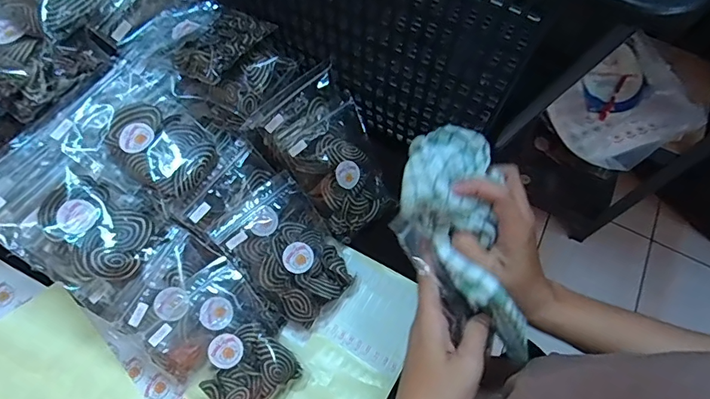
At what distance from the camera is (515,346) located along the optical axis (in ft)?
1.11

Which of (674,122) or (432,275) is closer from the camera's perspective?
(432,275)

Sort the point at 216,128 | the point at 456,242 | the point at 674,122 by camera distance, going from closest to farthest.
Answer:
the point at 456,242 < the point at 216,128 < the point at 674,122

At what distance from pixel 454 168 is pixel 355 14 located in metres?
0.15

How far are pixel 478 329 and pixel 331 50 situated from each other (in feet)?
0.92

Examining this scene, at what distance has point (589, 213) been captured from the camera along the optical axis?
4.281 ft

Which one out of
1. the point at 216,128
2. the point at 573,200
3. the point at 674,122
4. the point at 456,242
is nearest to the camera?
the point at 456,242

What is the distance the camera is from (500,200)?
12.94 inches

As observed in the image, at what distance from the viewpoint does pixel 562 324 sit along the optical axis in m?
0.35

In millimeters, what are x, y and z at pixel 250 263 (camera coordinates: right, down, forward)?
(-100, 61, 439)

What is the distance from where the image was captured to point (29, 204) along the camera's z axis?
392 mm

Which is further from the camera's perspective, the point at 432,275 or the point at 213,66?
the point at 213,66

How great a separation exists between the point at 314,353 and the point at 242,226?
0.14 m

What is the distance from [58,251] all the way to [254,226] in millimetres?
163

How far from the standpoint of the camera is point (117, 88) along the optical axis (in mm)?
424

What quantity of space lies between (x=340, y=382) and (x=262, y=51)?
328 millimetres

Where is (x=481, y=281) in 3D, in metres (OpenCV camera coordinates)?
(0.090, 0.058, 0.325)

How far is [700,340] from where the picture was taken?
0.35m

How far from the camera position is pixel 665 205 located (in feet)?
4.65

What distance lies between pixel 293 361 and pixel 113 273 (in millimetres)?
176

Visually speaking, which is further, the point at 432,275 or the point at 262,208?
the point at 262,208

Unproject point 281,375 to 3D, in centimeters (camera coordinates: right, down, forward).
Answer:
(-6.6, 15.9, 41.4)

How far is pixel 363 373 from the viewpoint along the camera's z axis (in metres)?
0.44
